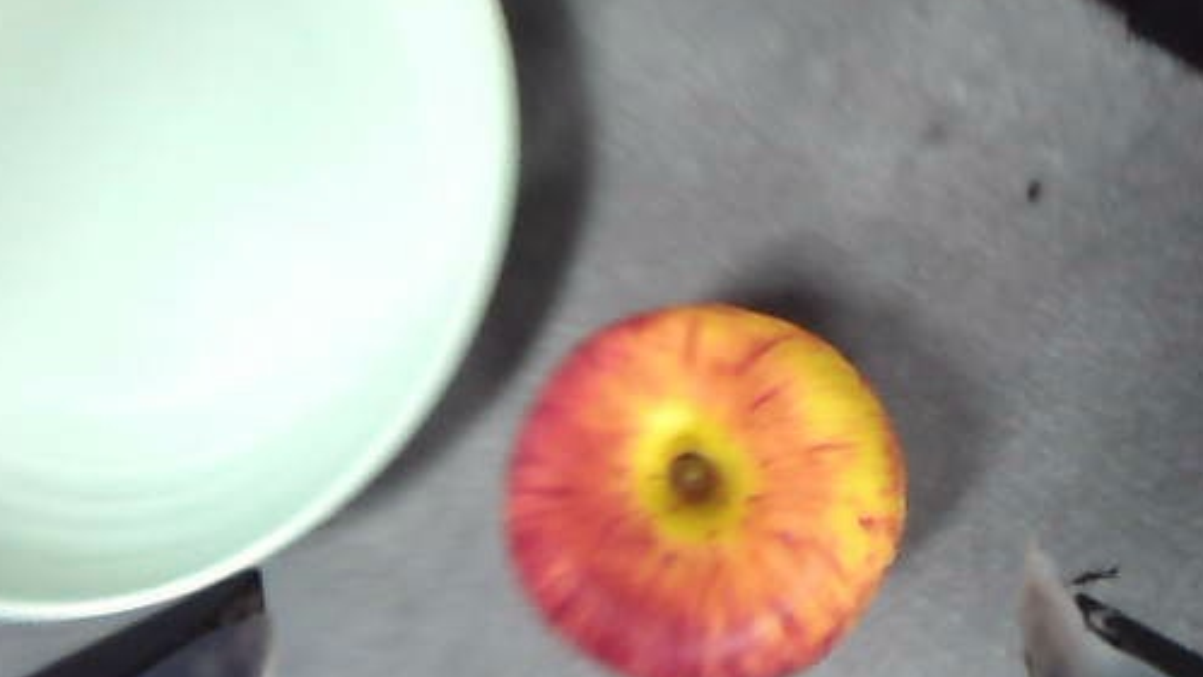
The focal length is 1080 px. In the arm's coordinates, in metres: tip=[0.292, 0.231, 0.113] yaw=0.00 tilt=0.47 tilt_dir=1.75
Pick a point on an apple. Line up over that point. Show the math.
Apple: at (705, 502)
Where the gripper would land: (679, 573)
Offset right in the image ≈ 0.004 m
Offset up in the image ≈ 0.012 m
Image right, in the arm's axes = (cos(yaw), sin(yaw)) = (cos(0.00), sin(0.00)) = (1.000, 0.000)
Image up, in the arm's axes = (-sin(yaw), cos(yaw)) = (0.000, 1.000)
Move = offset right · image right + offset up · image up = 0.004 · (1.000, 0.000) + 0.012 · (0.000, 1.000) = (0.004, 0.012) m
Target = tip + move = (0.292, 0.231) + (0.004, 0.012) = (0.296, 0.243) m
Distance to move = √(0.004² + 0.012²) = 0.013 m
Lined up before the move (within 0.02 m)? 0.013 < 0.02, so yes
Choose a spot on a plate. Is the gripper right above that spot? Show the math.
Plate: at (196, 83)
Where the gripper would land: (679, 573)
Offset right in the image ≈ -0.119 m
Offset up in the image ≈ 0.108 m
Image right, in the arm's axes = (cos(yaw), sin(yaw)) = (cos(0.00), sin(0.00)) = (1.000, 0.000)
Image up, in the arm's axes = (-sin(yaw), cos(yaw)) = (0.000, 1.000)
Move = offset right · image right + offset up · image up = -0.119 · (1.000, 0.000) + 0.108 · (0.000, 1.000) = (-0.119, 0.108) m
Target = tip + move = (0.292, 0.231) + (-0.119, 0.108) = (0.173, 0.339) m
Distance to move = √((-0.119)² + 0.108²) = 0.161 m
Lined up (within 0.02 m)? 0.161 ≥ 0.02, so no
